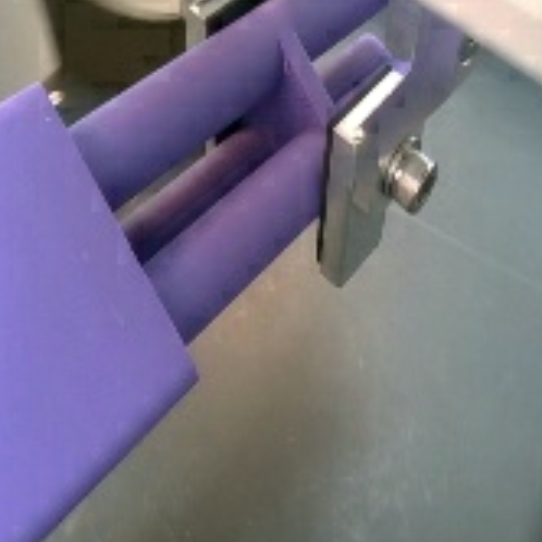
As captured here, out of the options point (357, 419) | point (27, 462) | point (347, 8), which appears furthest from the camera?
point (357, 419)

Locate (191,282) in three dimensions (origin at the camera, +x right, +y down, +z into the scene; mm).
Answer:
(-16, 2, 103)

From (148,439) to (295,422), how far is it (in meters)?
0.064

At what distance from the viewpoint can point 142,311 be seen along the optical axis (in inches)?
3.44

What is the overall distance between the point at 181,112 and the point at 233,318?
0.479ft

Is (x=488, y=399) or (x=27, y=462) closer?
(x=27, y=462)

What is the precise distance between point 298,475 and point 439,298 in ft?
0.325

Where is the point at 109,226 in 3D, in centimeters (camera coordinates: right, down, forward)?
(-2.8, -0.6, 8.8)

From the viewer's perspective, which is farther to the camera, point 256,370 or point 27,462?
point 256,370

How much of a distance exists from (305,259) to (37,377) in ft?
0.639

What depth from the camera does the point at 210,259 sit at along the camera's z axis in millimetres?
105

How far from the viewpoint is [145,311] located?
8.8 centimetres

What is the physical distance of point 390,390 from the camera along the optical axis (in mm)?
230

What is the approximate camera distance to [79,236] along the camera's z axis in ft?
0.283

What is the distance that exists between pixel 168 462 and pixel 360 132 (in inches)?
5.83

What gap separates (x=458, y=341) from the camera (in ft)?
0.795

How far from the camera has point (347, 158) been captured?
0.110 m

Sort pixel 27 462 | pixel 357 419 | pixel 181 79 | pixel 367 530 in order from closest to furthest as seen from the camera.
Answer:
pixel 27 462 < pixel 181 79 < pixel 367 530 < pixel 357 419

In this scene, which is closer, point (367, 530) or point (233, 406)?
point (367, 530)

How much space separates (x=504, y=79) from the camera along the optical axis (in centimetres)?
33.7

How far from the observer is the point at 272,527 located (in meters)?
0.201

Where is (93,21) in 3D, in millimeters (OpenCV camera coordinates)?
(-100, -105, 286)

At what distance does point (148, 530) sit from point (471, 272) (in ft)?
0.593
